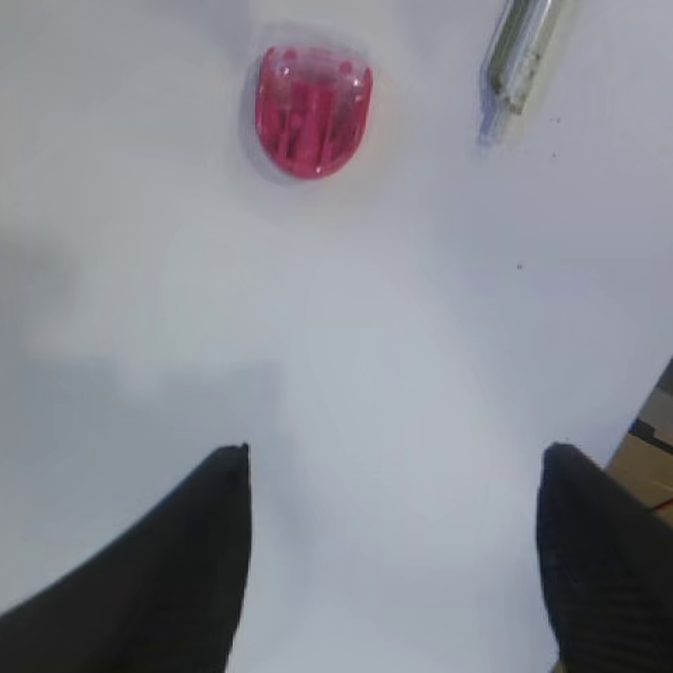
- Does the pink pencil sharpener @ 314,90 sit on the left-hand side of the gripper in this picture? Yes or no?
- Yes
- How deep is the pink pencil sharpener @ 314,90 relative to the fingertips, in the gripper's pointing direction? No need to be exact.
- 13 cm
